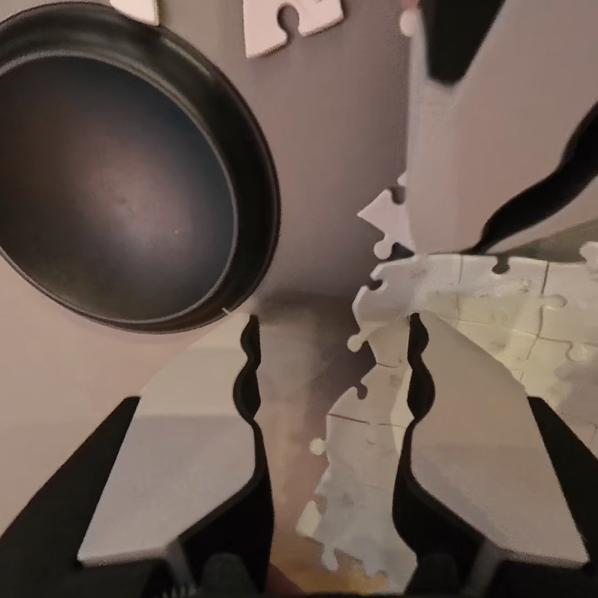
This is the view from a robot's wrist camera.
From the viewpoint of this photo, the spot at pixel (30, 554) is 6 cm away.
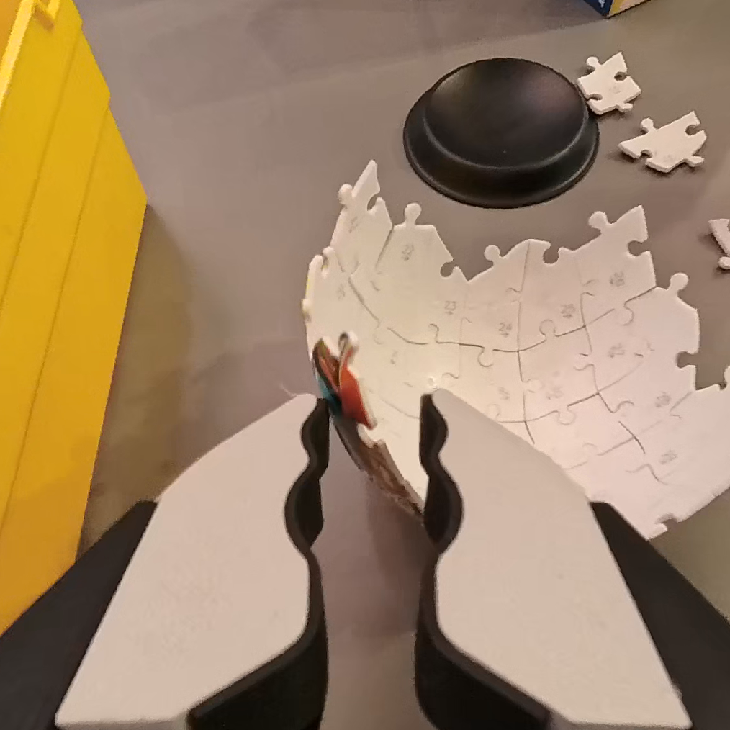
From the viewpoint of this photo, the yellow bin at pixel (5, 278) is 17 cm away.
